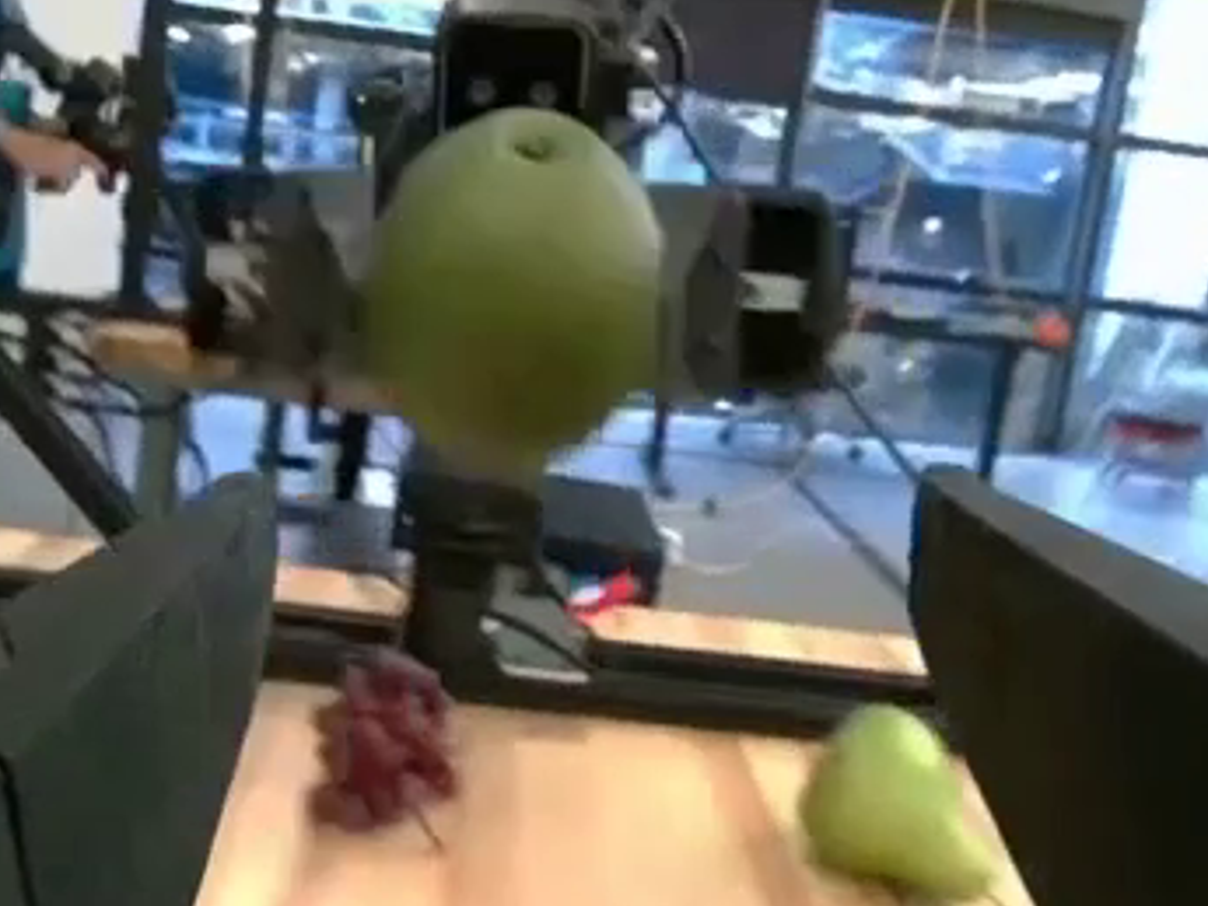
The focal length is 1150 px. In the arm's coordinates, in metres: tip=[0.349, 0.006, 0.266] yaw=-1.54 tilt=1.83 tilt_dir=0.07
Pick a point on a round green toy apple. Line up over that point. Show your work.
Round green toy apple: pixel (519, 239)
Where the gripper would land: below the image
Error right in the image ≈ -0.013 m
Error up in the image ≈ 0.113 m
Image right, in the arm's axes = (cos(yaw), sin(yaw)) = (cos(-1.54), sin(-1.54)) = (0.031, -1.000)
Image up, in the arm's axes = (-sin(yaw), cos(yaw)) = (1.000, 0.031)
Move = error right · image right + error up · image up = -0.013 · (0.031, -1.000) + 0.113 · (1.000, 0.031) = (0.113, 0.017) m
New position = tip + move = (0.349, 0.006) + (0.113, 0.017) = (0.462, 0.023) m
Distance to move = √(0.113² + 0.017²) = 0.114 m
Already lined up (within 0.02 m)? 0.114 ≥ 0.02, so no
